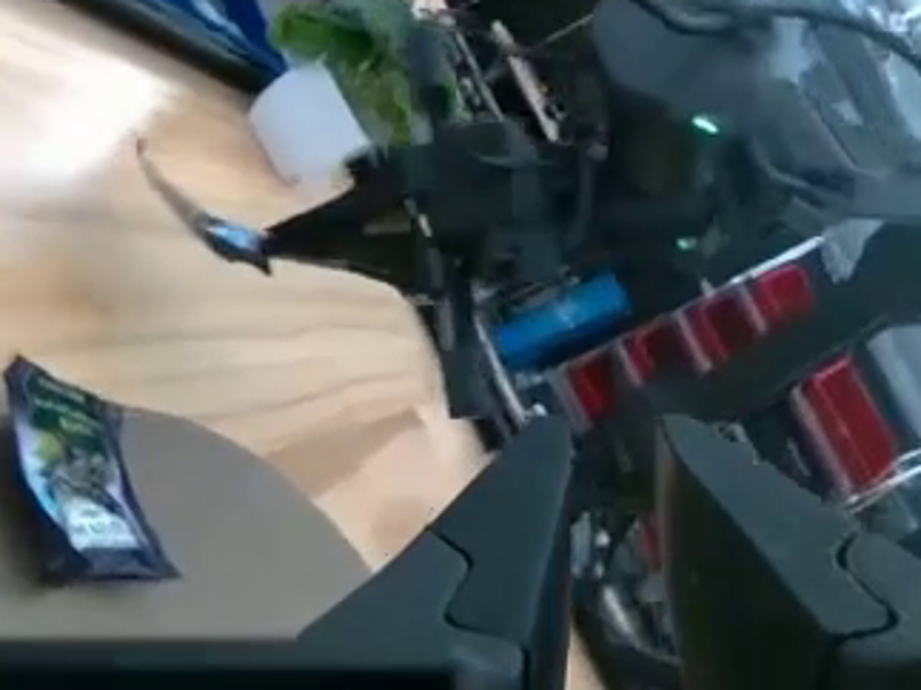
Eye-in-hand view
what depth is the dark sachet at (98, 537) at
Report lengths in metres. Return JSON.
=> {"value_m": 0.286}
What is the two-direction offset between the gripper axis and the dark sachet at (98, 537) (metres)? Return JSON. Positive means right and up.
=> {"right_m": -0.146, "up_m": -0.111}
